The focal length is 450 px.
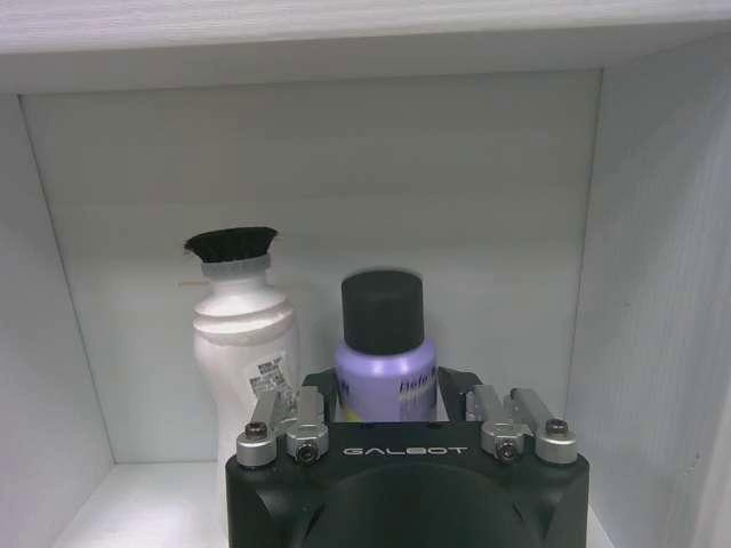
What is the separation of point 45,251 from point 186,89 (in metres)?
0.104

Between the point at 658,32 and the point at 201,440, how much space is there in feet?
0.915

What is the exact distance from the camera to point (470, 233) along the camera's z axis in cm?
22.2

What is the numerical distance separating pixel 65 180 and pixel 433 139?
17.7 cm

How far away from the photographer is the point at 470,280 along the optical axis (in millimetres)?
230

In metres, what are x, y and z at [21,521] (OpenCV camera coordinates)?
(-0.151, 0.106, 0.194)

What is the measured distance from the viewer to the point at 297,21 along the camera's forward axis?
0.372 feet

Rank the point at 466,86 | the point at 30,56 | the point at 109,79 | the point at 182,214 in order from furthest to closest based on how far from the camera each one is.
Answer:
the point at 182,214, the point at 466,86, the point at 109,79, the point at 30,56

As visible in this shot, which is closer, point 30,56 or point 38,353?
point 30,56

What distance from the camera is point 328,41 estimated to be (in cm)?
11.9

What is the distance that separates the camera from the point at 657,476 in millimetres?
164

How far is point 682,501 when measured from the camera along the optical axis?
0.149m

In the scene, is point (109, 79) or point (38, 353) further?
point (38, 353)

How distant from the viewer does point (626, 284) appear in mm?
185

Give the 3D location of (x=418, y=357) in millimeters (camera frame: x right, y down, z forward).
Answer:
(21, 33, 186)

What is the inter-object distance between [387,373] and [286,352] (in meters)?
0.043

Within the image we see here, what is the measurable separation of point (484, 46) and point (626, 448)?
0.553 feet

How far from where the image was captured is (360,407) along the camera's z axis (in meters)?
0.189

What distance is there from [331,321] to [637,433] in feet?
0.482

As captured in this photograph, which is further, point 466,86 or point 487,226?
point 487,226

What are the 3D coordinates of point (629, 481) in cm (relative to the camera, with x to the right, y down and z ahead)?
(10.9, 8.4, 18.5)

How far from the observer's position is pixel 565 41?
134mm

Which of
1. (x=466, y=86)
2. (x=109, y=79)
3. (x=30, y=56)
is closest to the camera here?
(x=30, y=56)
